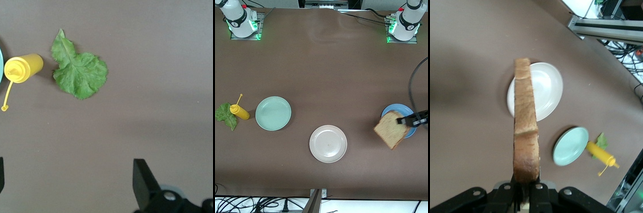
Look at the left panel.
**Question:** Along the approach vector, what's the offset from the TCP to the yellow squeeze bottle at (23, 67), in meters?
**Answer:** ~0.237 m

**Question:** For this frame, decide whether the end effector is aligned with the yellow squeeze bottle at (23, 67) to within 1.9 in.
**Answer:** No

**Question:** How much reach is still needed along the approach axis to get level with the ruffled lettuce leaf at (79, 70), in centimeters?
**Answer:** ~37.3 cm

